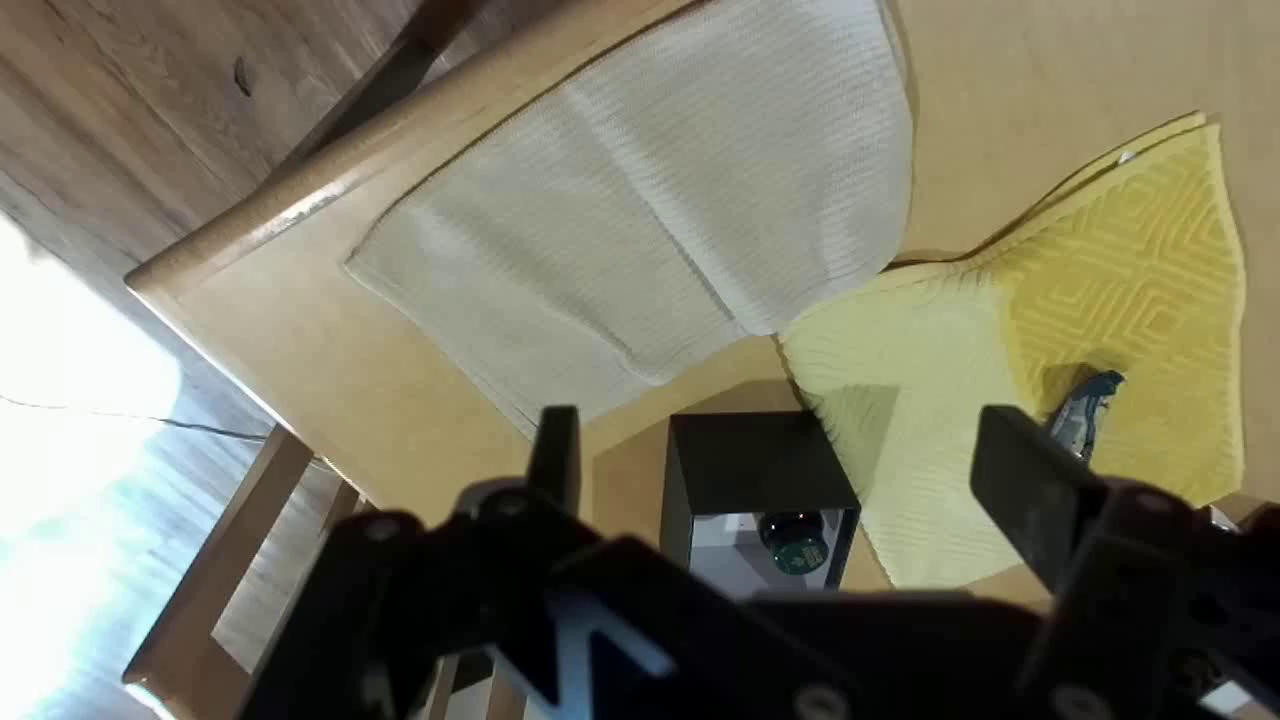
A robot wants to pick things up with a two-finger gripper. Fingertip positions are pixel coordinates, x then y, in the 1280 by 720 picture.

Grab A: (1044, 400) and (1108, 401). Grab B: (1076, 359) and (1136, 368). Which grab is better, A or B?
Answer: A

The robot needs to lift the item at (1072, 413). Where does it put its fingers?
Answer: [[1025, 420], [1132, 380]]

